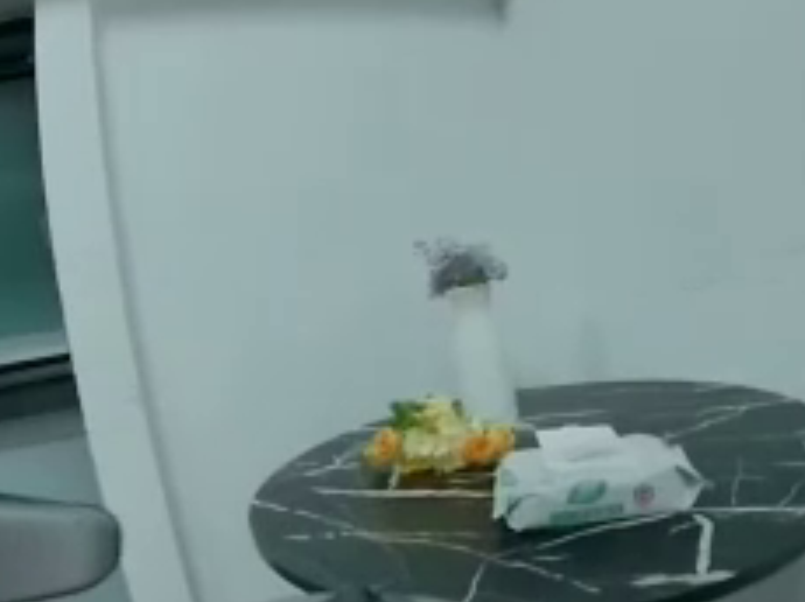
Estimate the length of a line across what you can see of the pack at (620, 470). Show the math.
Physical size: about 19.0 cm
Opposite edges: (495, 485), (689, 463)
Size in the image = sqrt((689 - 495)^2 + (485 - 463)^2) = 195 px
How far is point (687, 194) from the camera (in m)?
0.838
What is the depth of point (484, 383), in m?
0.857
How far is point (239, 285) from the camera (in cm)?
98.5
